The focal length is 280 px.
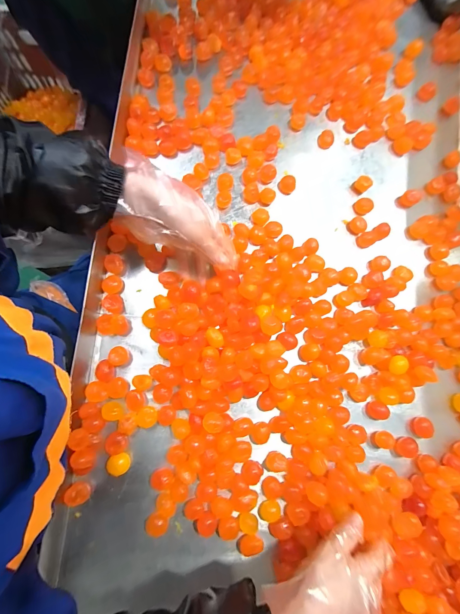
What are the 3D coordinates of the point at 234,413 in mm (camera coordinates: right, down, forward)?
(5, 143, 380)

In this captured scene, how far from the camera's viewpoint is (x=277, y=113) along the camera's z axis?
18.30 inches

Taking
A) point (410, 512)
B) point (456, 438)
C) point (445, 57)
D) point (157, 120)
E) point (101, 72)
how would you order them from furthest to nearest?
point (101, 72)
point (445, 57)
point (157, 120)
point (456, 438)
point (410, 512)

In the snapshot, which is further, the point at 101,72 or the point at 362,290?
the point at 101,72

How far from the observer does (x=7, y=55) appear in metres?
0.682

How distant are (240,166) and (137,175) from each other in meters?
0.205

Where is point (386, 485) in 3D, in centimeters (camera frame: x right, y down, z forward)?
(20.1, 22.8, 36.5)

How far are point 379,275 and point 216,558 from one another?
1.416ft

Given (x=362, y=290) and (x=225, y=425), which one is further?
(x=362, y=290)

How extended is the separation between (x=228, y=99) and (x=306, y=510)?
604 mm

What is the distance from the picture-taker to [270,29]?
1.561 ft

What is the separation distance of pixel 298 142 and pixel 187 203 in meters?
0.268

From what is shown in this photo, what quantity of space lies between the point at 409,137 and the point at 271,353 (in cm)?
41.6

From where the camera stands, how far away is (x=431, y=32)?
1.661 ft

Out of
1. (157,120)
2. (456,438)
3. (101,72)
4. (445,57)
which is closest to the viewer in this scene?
(456,438)

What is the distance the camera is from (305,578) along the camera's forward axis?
270mm

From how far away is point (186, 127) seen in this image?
0.443 meters

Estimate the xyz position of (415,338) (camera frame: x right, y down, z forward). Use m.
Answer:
(0.263, 0.045, 0.402)

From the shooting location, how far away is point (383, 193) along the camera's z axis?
458mm

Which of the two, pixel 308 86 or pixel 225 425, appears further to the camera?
pixel 308 86

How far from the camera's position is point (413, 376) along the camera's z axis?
0.391 m

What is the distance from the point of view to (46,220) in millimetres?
305

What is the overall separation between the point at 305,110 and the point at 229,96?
0.126 metres
